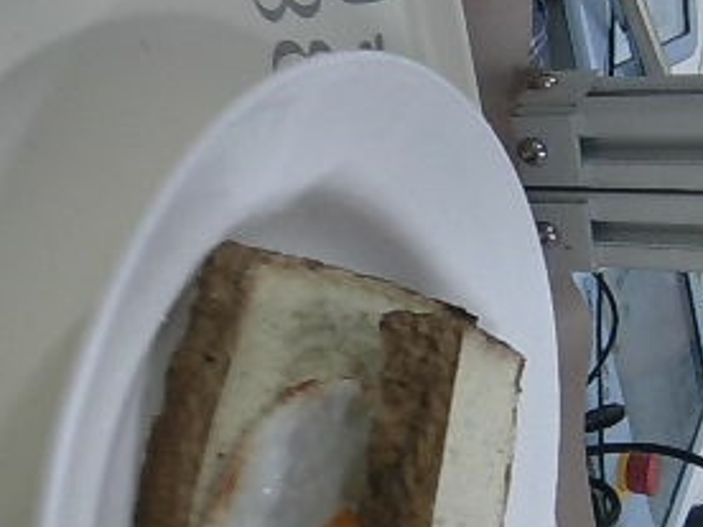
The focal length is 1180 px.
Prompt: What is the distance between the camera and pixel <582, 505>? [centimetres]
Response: ~51.6 cm.

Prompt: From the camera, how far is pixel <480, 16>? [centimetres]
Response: ~39.8 cm.

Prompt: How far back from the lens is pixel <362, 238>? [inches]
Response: ~12.3 in.

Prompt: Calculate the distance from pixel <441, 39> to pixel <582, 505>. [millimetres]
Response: ~237 mm.

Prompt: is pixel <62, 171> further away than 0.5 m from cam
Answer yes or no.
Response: No.

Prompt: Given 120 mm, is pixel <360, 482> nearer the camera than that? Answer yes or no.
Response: No.

